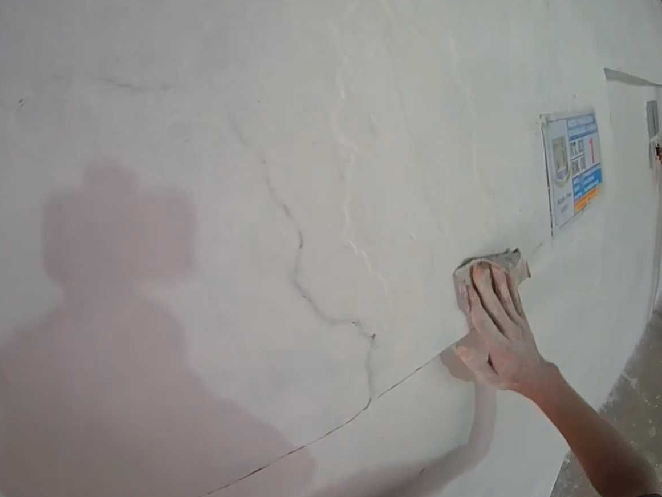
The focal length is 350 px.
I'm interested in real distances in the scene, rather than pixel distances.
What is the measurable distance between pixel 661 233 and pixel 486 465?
216.4cm

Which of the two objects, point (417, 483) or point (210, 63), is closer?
point (210, 63)

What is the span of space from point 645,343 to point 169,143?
2701 millimetres

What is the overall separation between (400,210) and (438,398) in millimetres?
254

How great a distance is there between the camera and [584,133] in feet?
1.45

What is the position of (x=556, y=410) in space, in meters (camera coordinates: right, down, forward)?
(0.271, 0.204, 0.334)

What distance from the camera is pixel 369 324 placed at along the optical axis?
0.28 m

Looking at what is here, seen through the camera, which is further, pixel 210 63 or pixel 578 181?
pixel 578 181

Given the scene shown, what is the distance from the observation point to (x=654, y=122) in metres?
1.10

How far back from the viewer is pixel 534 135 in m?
0.36

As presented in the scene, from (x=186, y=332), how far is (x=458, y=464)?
1.593 ft

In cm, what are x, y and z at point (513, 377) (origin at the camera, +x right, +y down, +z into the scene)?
(20.5, 15.0, 34.4)

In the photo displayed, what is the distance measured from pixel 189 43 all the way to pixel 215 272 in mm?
143

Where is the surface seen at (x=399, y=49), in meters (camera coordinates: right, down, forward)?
(0.053, -0.163, 0.252)

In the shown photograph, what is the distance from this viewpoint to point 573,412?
321mm

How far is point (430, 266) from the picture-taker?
300mm

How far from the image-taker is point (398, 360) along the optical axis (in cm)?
29.8

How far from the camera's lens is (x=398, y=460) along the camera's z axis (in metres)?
0.38

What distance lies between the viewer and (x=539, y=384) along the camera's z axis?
0.34 meters

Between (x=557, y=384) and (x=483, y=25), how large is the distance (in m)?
0.42
